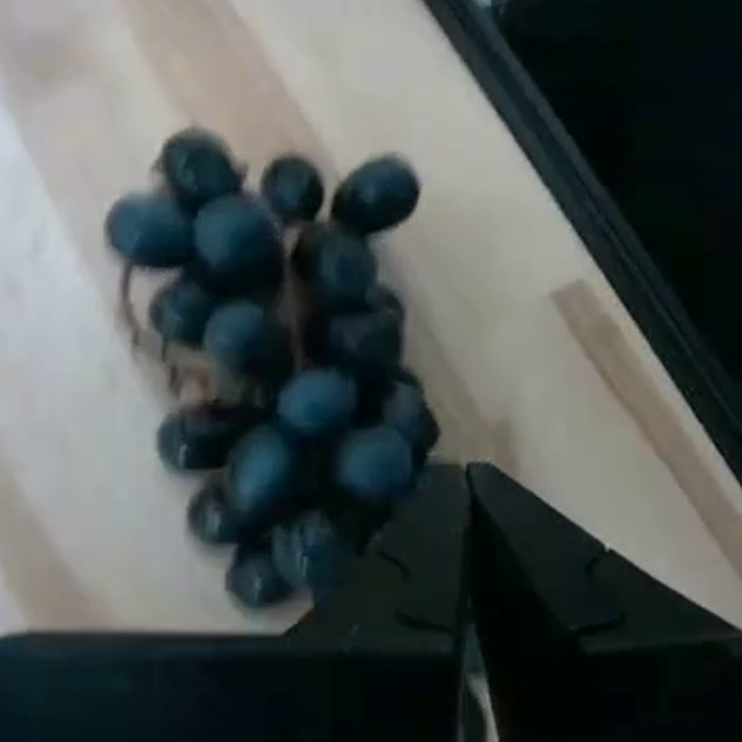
Quick check: width of the dark round fruit at (x=378, y=192)? Measure in cm. Answer in JSON.
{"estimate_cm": 2.0}

